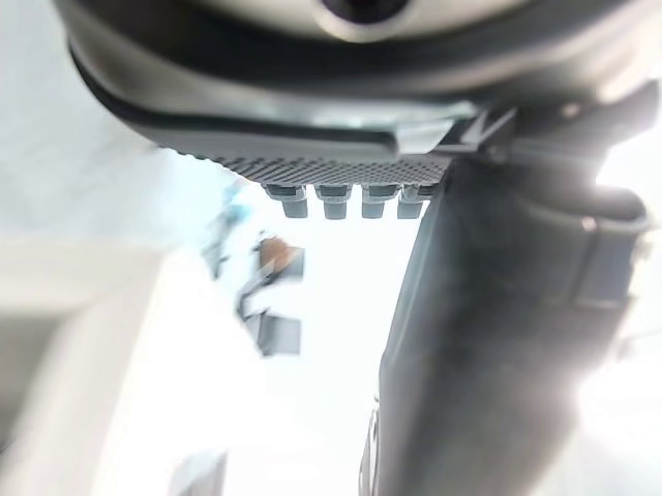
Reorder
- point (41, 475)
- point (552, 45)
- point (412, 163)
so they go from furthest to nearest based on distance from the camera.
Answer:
1. point (41, 475)
2. point (412, 163)
3. point (552, 45)

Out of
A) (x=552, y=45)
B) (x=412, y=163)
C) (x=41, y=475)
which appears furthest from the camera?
(x=41, y=475)

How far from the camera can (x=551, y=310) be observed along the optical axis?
0.050 metres

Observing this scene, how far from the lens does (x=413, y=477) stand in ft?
0.214

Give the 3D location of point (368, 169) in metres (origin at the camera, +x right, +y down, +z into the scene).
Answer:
(0.005, -0.021, 0.068)

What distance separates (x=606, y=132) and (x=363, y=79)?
0.116 feet

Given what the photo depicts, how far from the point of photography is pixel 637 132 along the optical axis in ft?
0.140

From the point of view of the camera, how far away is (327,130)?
4.9cm

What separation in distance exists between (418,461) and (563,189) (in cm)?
5.8

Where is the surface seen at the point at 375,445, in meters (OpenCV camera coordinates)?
(0.008, 0.045, 0.076)

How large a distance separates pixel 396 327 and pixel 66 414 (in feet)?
0.747

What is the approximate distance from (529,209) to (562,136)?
11 mm

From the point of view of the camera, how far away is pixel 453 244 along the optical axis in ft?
0.181

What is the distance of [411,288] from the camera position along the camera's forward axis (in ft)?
0.214

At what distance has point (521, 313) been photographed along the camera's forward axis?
0.167 feet

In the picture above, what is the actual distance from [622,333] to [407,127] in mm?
46

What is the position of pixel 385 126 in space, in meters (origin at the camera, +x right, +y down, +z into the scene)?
(0.006, -0.022, 0.049)

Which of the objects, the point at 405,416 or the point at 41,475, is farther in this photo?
the point at 41,475

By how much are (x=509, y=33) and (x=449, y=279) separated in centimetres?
3.6

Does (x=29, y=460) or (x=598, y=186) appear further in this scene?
(x=29, y=460)

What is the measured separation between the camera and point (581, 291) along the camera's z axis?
4.7 cm

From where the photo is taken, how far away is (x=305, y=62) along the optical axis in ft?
0.133

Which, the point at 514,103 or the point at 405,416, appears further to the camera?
the point at 405,416
